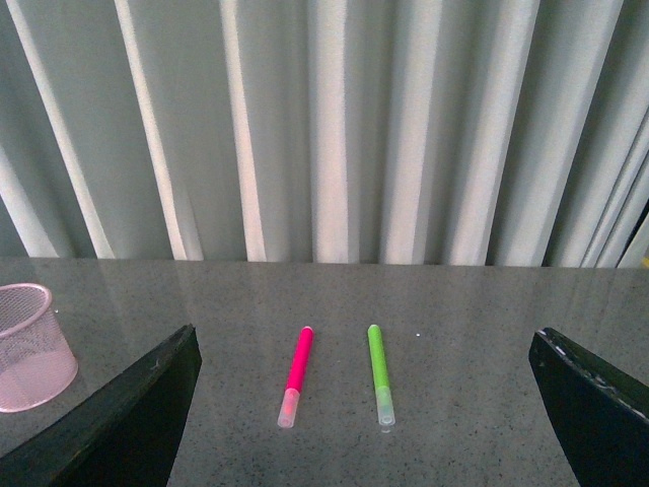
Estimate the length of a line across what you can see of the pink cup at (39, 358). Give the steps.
Real size: about 12.2 cm
Endpoints: (39, 285), (39, 405)
Size in the image = 405 - 285 = 120 px
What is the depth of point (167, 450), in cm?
8.5
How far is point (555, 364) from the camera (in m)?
0.089
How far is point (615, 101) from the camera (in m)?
0.520
